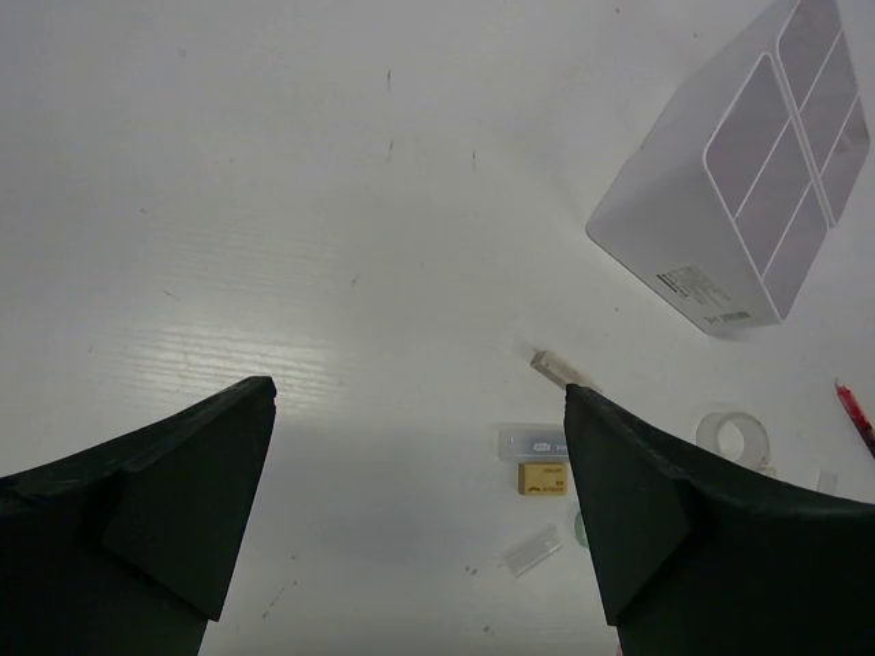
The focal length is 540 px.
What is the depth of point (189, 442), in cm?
10.1
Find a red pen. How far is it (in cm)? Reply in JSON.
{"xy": [862, 422], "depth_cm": 46.4}
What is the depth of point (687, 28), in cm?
48.6
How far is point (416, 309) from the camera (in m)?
0.379
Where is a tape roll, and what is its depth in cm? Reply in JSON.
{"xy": [755, 454], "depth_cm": 42.2}
